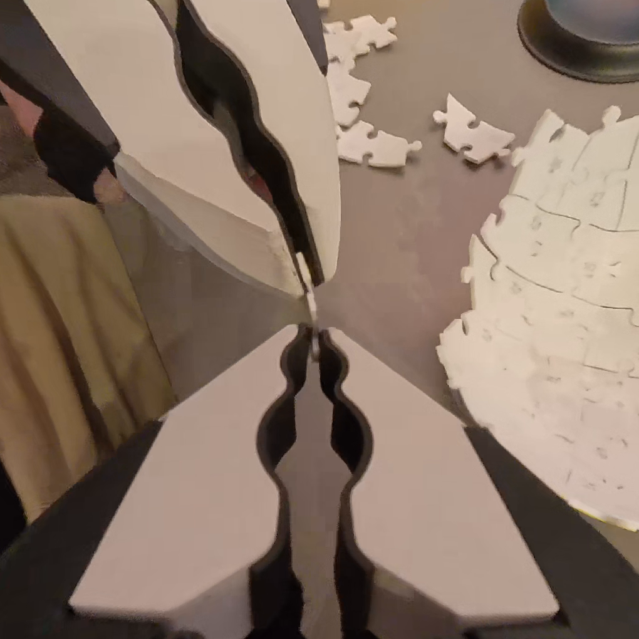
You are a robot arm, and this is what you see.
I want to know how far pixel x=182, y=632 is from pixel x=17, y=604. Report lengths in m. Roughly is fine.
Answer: approx 0.02 m
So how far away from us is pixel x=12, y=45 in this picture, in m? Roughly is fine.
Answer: I'd say 0.12 m.
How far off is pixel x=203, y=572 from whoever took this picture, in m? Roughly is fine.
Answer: The camera is 0.06 m from pixel x=203, y=572.
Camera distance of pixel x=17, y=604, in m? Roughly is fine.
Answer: It's roughly 0.06 m from the lens.
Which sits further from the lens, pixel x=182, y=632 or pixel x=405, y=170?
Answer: pixel x=405, y=170
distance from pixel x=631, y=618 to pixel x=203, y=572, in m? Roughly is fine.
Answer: About 0.06 m apart.
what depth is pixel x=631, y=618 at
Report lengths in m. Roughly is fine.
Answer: Maybe 0.06 m.
